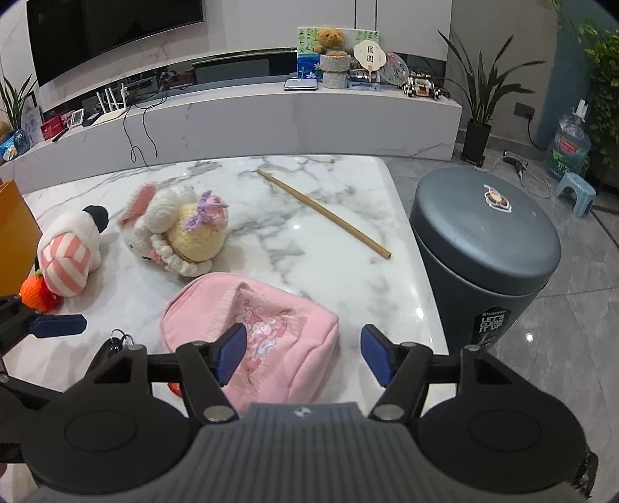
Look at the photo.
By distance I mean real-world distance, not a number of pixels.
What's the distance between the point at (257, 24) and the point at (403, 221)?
1.342 m
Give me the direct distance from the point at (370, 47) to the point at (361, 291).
1.334 m
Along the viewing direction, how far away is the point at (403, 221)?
0.312 m
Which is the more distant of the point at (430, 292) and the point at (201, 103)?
The point at (201, 103)
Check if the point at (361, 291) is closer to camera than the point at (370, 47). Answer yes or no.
Yes
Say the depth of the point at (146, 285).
0.252 m
